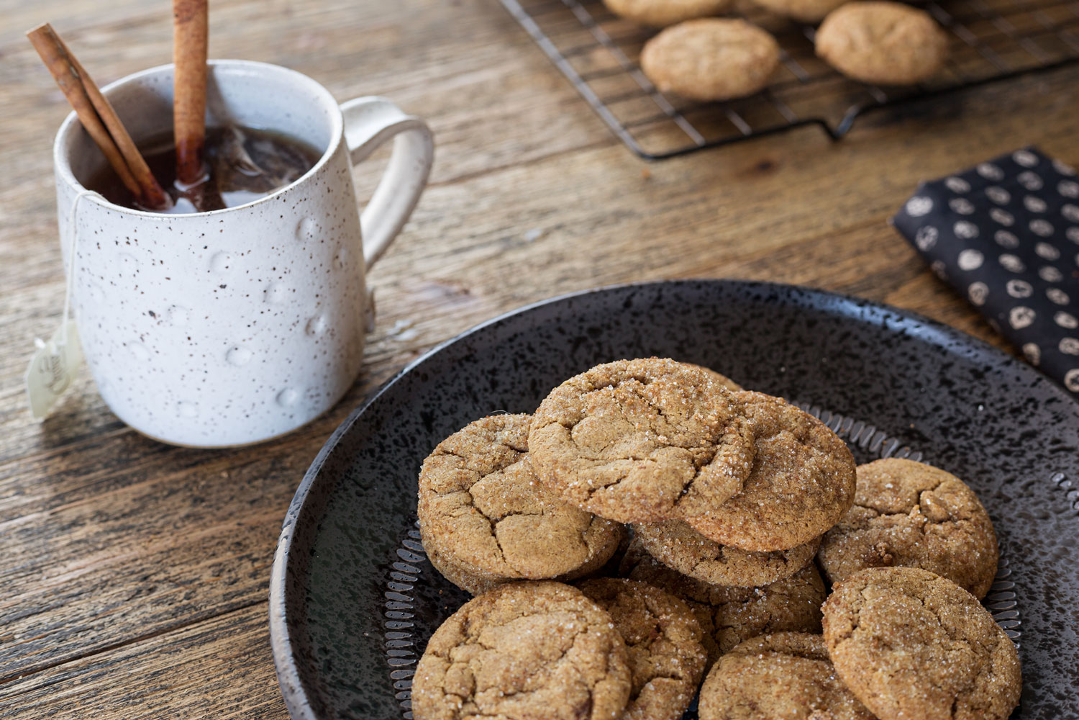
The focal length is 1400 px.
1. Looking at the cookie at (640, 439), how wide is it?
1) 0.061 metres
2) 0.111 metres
1
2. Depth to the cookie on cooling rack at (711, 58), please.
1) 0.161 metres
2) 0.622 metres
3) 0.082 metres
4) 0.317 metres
2
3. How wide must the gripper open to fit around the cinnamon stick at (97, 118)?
0.010 metres.
